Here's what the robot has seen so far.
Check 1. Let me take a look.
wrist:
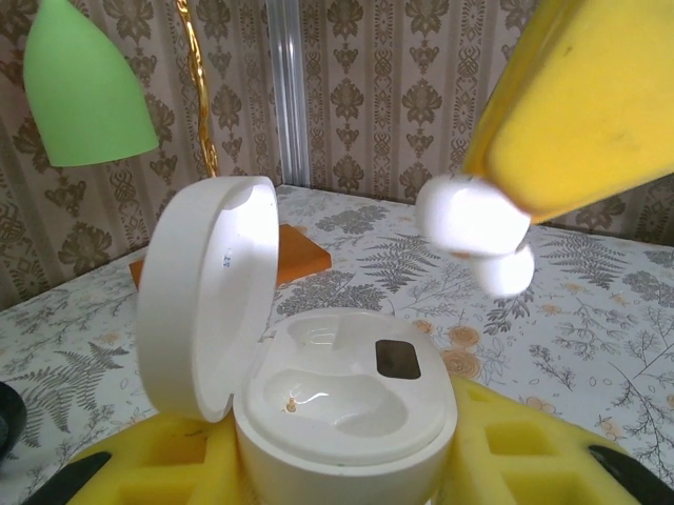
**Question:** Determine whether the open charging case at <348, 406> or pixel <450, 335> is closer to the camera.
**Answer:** open charging case at <348, 406>

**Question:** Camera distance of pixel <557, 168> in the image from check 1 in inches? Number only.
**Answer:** 2.6

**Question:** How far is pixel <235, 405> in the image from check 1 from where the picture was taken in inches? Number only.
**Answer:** 2.7

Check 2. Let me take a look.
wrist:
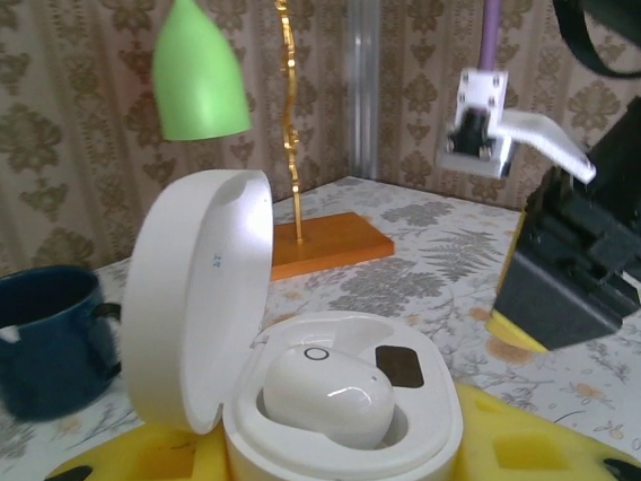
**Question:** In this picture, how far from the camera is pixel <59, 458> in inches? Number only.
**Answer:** 11.5

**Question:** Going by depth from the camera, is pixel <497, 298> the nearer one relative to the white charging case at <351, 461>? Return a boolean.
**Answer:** false

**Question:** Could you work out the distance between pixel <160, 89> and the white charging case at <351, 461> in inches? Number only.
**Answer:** 15.5

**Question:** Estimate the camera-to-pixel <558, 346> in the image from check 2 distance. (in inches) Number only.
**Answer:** 8.3

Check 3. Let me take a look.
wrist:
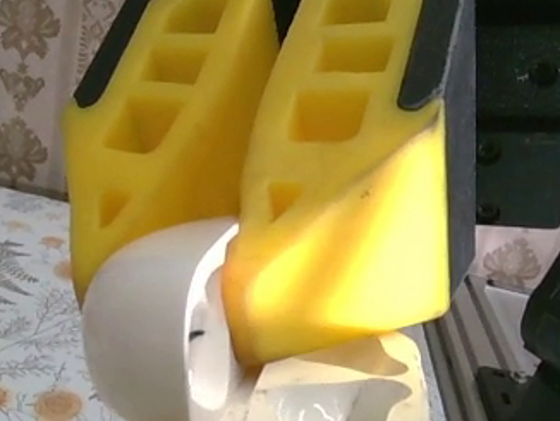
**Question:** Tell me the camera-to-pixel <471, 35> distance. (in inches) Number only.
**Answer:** 4.0

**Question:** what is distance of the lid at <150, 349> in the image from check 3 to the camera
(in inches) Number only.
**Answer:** 2.8

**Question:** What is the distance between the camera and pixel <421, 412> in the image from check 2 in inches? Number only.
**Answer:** 2.6

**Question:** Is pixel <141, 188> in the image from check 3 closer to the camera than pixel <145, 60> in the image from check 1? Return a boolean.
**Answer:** true

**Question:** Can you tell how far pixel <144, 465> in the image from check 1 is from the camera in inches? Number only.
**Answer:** 2.3

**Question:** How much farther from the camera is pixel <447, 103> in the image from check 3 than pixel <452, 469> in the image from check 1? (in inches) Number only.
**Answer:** 0.9

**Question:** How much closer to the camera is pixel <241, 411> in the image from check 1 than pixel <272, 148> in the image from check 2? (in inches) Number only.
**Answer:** 26.5

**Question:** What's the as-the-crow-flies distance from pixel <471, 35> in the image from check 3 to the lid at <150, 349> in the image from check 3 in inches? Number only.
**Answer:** 2.6

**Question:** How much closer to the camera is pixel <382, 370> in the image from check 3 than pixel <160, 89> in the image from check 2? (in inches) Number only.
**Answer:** 12.3

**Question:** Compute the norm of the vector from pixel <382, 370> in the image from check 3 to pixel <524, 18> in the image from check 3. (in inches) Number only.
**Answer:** 3.4

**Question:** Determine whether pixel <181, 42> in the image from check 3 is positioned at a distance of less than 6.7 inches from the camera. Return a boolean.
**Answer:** true

